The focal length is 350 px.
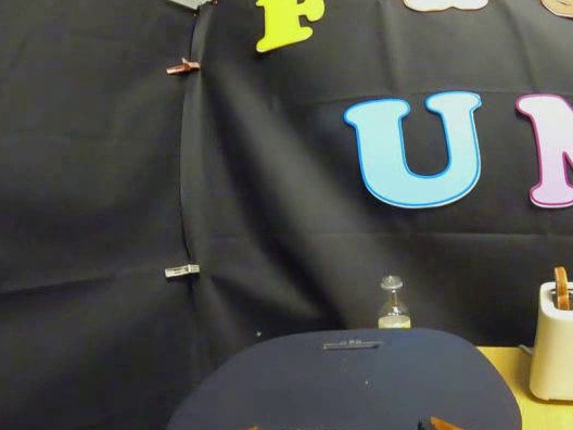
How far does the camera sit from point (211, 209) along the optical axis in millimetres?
997

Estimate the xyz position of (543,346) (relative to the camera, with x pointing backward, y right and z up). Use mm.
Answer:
(-371, 375, -205)

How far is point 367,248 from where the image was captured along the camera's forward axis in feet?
2.639

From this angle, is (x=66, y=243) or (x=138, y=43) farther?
(x=138, y=43)

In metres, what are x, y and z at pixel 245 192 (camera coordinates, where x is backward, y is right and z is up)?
(-0.972, -0.115, 0.073)

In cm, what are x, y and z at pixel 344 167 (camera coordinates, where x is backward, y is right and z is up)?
(-84.7, 13.9, 13.5)

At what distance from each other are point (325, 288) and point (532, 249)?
51.1 centimetres

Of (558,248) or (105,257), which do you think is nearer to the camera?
(558,248)

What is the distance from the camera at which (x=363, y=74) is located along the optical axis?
0.827 m

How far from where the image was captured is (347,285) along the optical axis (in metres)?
0.814

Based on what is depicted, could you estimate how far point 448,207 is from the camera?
72.5 centimetres

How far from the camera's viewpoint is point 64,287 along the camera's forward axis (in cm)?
66.7

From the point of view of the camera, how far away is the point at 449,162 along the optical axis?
72.9 centimetres

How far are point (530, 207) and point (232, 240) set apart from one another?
2.530ft

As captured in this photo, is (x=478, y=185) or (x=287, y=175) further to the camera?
(x=287, y=175)

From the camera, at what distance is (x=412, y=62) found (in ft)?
2.524

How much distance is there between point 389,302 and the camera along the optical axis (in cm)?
62.2

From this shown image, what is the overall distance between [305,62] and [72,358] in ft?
3.377

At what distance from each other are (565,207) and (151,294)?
1039 mm

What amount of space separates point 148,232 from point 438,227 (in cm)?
73.0

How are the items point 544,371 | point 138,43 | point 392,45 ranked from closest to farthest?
point 544,371 < point 392,45 < point 138,43

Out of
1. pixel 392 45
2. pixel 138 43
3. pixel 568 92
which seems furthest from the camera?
pixel 138 43

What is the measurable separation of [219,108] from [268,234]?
469 millimetres
